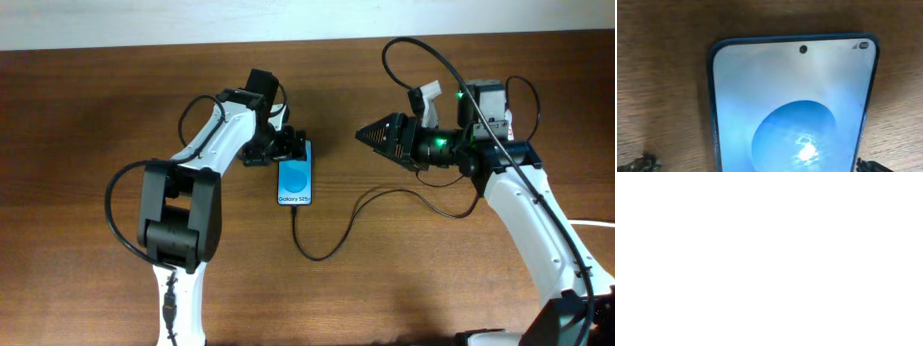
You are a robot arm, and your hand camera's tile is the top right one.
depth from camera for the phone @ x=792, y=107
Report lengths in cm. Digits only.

9.6

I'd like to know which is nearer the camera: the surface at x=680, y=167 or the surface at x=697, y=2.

surface at x=697, y=2

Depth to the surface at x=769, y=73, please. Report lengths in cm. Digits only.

8.7

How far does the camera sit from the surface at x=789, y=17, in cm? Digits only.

9.2

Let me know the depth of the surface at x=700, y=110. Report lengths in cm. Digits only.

9.4

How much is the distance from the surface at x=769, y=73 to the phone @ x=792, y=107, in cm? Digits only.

2.0

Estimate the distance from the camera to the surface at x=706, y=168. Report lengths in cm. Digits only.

10.5

